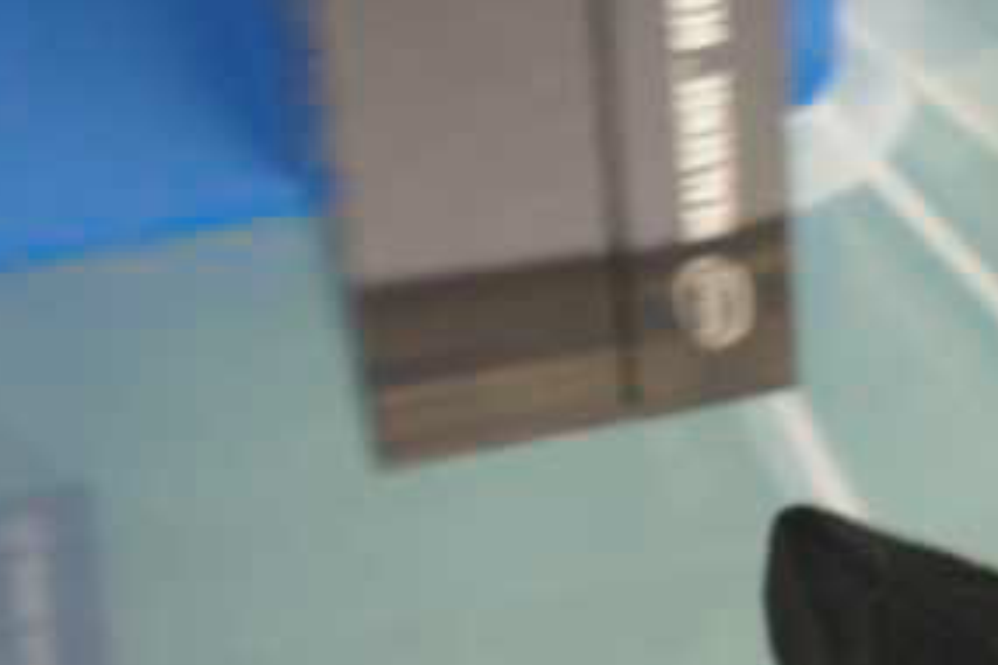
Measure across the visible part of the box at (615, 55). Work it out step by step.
True span ≈ 5.3 cm
Endpoints: (314, 59), (787, 53)
Span in pixels = sqrt((787 - 314)^2 + (59 - 53)^2) = 473 px
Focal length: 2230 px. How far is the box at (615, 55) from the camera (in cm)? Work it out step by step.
Distance = focal length * true span / span in pixels = 2230 * 5.3 / 473 = 25.0 cm
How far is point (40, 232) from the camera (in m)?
0.341
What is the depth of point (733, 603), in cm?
25.9
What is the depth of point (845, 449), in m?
0.286
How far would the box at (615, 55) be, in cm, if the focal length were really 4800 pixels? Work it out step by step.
Distance = focal length * true span / span in pixels = 4800 * 5.3 / 473 = 53.8 cm
